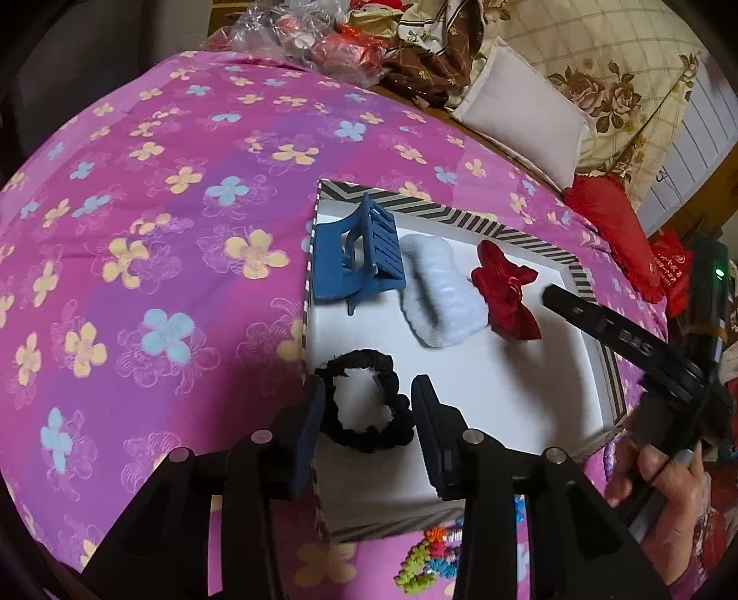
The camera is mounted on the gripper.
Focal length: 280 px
How far back from the lens is the pale blue fluffy scrunchie at (x=442, y=300)? In mm, please. Just the number. -> 173
From the camera, how far is the black scrunchie at (x=364, y=403)? In mm, please. Just the number. -> 164
what's the gap in depth from the bedspread at (x=161, y=231) to the red satin bow at (x=505, y=288)
In mm, please. Just the number. -> 50
